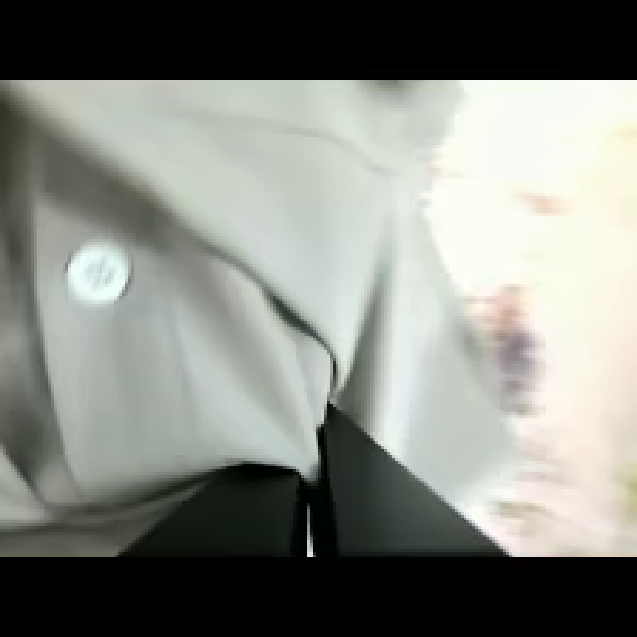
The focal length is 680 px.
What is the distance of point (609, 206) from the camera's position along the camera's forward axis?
11.34 inches

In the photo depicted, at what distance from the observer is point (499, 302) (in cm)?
28.3

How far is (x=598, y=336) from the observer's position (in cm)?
30.3

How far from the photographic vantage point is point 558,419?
30.7cm

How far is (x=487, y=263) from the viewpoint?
10.89 inches

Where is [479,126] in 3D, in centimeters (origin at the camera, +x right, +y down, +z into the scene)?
(7.0, -7.8, 26.2)

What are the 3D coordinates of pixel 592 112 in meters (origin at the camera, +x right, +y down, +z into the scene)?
(0.119, -0.088, 0.275)

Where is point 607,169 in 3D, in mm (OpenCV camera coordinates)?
(129, -67, 284)

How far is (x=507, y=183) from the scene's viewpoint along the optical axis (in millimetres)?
271

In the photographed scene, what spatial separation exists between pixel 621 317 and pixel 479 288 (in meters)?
0.075

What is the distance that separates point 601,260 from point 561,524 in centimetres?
12.6

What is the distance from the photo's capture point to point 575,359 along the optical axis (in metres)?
0.302

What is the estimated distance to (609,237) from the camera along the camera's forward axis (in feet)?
0.957

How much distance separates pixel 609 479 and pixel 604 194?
135 mm

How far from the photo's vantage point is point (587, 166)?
11.04 inches

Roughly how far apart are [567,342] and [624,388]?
42mm

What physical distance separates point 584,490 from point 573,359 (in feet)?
0.220
